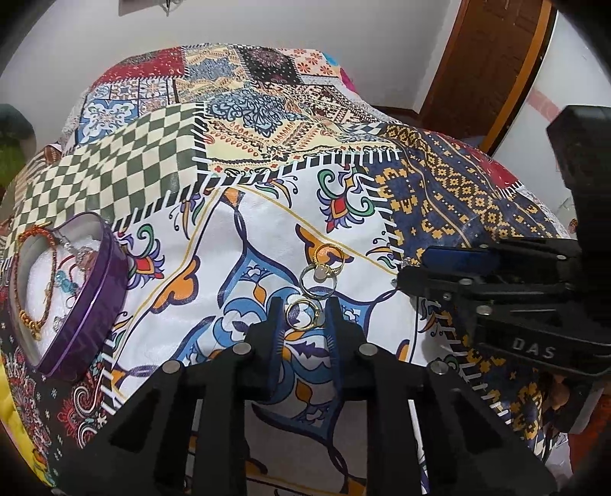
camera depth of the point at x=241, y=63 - 423 mm
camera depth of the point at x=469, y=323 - 73 mm
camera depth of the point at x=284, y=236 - 137 mm
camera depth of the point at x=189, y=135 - 142 mm
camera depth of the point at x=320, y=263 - 143 mm
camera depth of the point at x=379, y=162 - 180 mm
